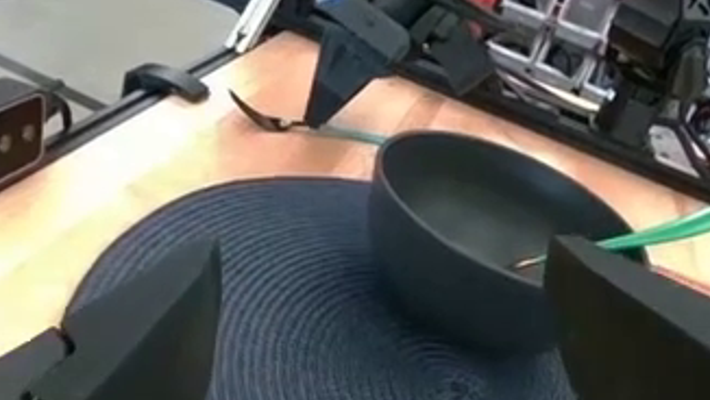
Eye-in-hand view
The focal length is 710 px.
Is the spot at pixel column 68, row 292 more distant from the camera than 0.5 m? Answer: nope
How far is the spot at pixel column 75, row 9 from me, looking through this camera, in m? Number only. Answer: 2.687
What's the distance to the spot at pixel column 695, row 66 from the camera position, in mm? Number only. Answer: 663
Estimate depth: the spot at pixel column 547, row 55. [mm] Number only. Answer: 2354
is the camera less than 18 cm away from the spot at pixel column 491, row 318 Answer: nope
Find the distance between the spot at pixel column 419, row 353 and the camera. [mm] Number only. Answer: 371
